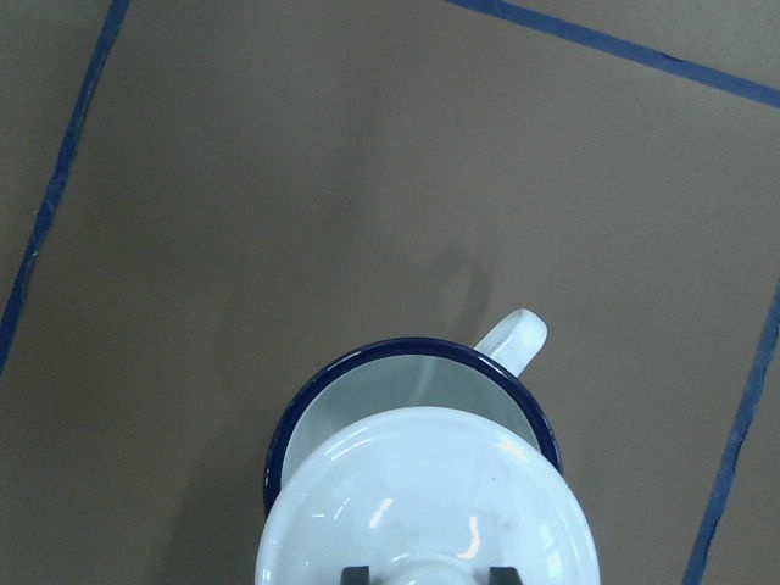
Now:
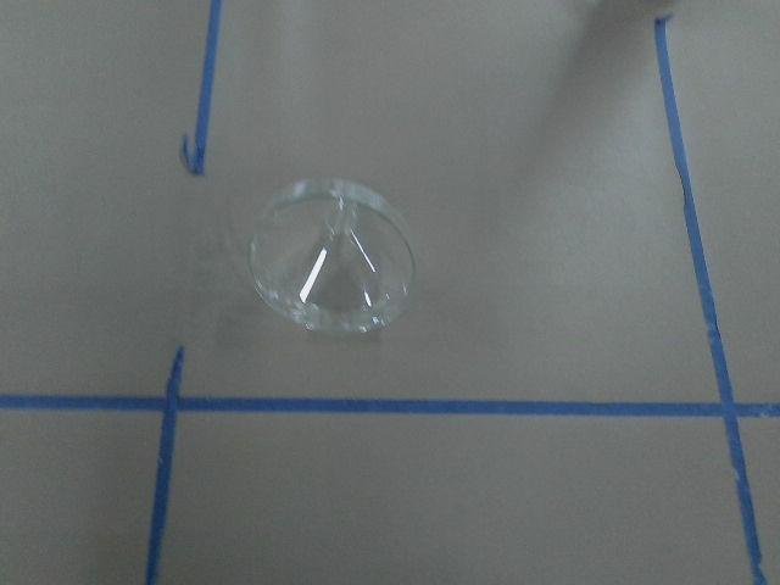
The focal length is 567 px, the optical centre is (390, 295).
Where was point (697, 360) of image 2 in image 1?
out of view
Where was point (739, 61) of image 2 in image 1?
out of view
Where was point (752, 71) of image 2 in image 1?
out of view
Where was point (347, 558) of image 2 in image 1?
[314, 136]
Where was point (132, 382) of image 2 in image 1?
out of view
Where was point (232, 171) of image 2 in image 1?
out of view
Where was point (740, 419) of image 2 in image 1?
out of view
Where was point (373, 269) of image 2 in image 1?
out of view
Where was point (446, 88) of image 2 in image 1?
out of view
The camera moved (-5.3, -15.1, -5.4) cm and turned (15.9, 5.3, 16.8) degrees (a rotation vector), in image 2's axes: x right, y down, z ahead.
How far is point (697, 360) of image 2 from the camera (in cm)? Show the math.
Match in image 1: out of view, so can't triangulate
Depth by eye ≈ 41.5 cm
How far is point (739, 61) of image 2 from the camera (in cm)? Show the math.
Match in image 1: out of view, so can't triangulate
Depth by eye ≈ 49.7 cm
